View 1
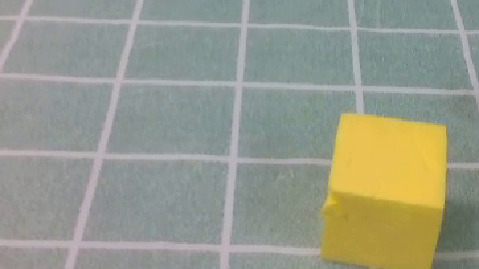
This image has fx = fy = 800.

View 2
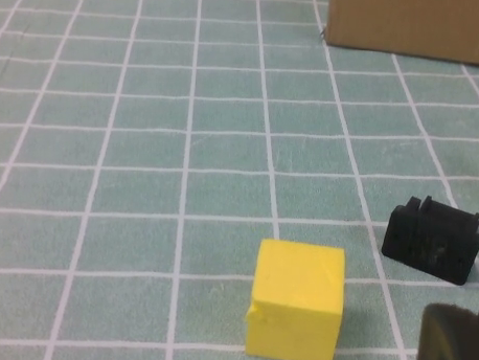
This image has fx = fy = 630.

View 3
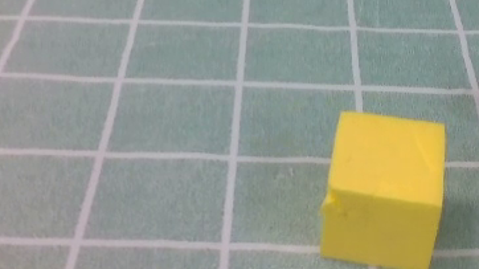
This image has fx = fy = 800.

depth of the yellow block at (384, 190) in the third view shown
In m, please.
0.240
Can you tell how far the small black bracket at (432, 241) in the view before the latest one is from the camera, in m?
0.291
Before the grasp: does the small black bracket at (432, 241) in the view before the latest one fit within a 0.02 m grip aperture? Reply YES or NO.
NO
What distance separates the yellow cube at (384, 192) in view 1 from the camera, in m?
0.238
